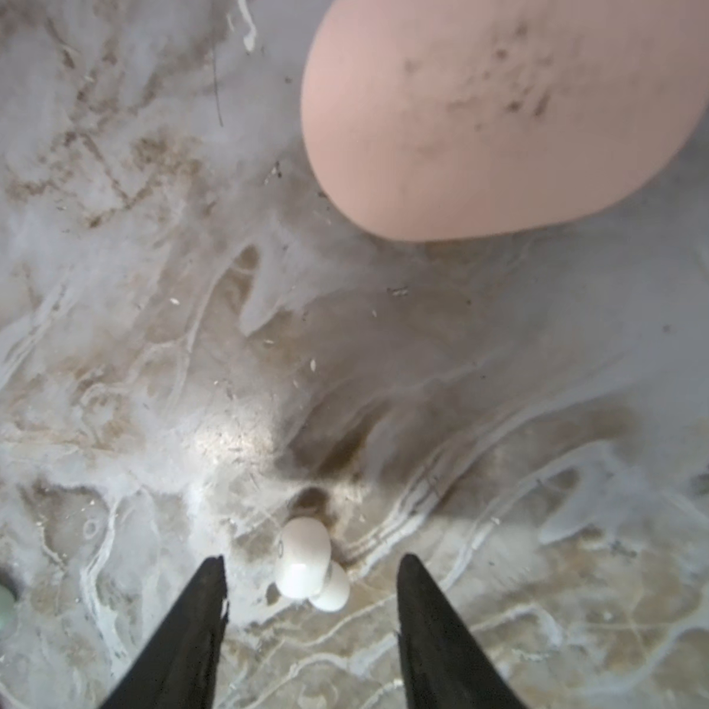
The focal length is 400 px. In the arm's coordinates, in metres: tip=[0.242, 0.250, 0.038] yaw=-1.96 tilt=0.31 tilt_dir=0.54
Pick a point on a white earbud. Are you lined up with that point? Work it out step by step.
White earbud: pixel (303, 562)
Spot straight below the gripper: (324, 520)
Error right in the image ≈ -0.004 m
Error up in the image ≈ -0.008 m
Image right, in the arm's axes = (cos(yaw), sin(yaw)) = (cos(-1.96), sin(-1.96)) = (-0.379, -0.925)
Image up, in the arm's axes = (-sin(yaw), cos(yaw)) = (0.925, -0.379)
Move = error right * image right + error up * image up = -0.004 * (-0.379, -0.925) + (-0.008) * (0.925, -0.379) = (-0.006, 0.007) m
Target = tip + move = (0.242, 0.250) + (-0.006, 0.007) = (0.236, 0.257) m
Length of the move = sqrt((-0.006)^2 + 0.007^2) = 0.009 m
Lined up (within 0.02 m)? 0.009 < 0.02, so yes
